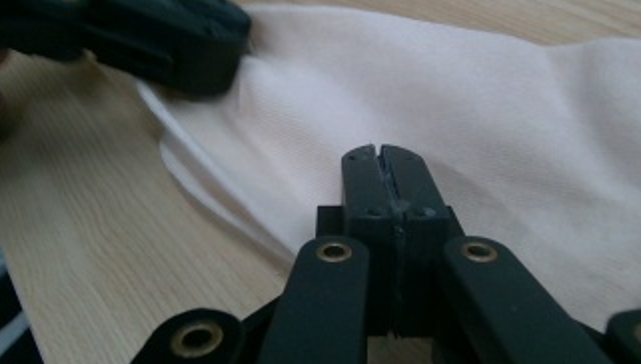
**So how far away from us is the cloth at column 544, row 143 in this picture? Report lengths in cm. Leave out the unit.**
10

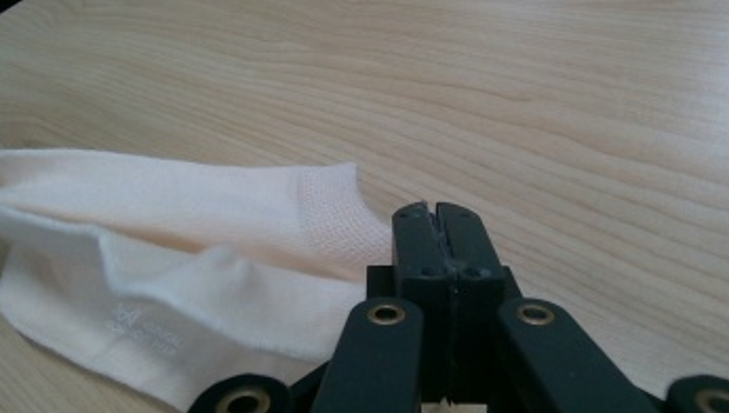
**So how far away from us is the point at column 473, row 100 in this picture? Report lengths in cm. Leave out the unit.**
21

